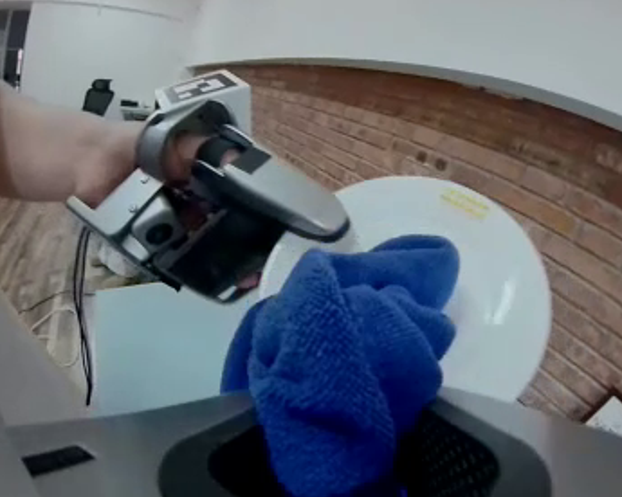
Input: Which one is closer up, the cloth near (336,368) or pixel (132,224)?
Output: cloth near (336,368)
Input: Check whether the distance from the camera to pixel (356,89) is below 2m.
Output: Yes
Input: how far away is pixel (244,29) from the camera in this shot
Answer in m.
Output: 1.613
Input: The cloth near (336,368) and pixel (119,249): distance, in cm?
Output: 16.9
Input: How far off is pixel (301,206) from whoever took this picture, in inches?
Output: 6.0
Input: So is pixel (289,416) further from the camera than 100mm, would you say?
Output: No
